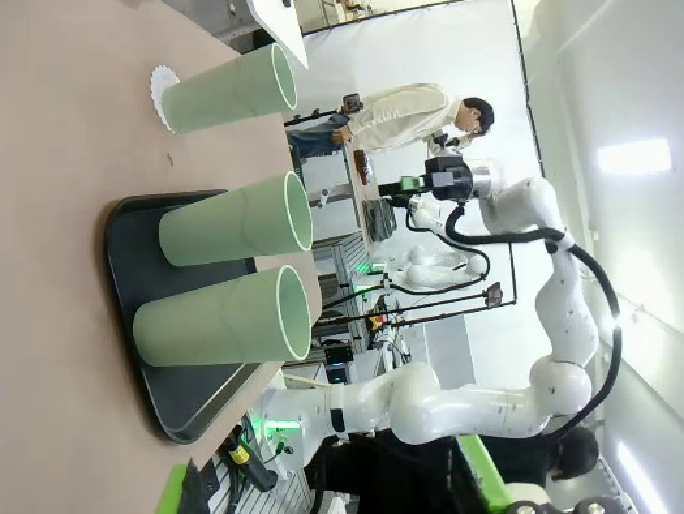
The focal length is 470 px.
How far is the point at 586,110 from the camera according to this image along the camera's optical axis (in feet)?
10.638

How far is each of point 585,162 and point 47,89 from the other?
3853 mm

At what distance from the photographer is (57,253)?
13.20 inches

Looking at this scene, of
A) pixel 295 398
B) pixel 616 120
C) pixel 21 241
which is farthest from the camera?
pixel 616 120

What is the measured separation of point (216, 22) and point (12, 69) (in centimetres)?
191.3

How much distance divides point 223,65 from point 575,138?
371.0 centimetres

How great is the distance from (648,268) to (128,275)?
3312 millimetres

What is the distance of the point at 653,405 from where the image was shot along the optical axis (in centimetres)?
280.3

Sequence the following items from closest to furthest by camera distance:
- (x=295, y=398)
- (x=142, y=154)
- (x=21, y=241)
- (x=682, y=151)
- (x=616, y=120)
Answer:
(x=21, y=241), (x=142, y=154), (x=295, y=398), (x=682, y=151), (x=616, y=120)

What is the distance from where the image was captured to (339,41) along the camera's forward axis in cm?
304.4

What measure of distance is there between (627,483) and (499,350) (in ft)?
5.574

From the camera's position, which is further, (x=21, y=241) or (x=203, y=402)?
(x=203, y=402)

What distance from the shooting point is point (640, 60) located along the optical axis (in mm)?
2435

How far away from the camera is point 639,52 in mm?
2428

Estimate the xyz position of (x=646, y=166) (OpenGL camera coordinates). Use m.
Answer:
(2.016, 0.622, -2.648)

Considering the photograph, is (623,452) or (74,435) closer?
(74,435)

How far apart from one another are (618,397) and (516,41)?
2897mm

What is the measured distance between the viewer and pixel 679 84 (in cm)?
213.5

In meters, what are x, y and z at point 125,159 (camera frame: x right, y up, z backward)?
(-0.227, 0.104, -0.456)

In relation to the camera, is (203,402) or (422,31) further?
(422,31)

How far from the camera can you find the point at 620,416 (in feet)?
10.683

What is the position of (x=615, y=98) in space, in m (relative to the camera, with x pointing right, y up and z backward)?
(1.927, 1.135, -2.830)

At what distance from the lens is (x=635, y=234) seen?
290.8 centimetres
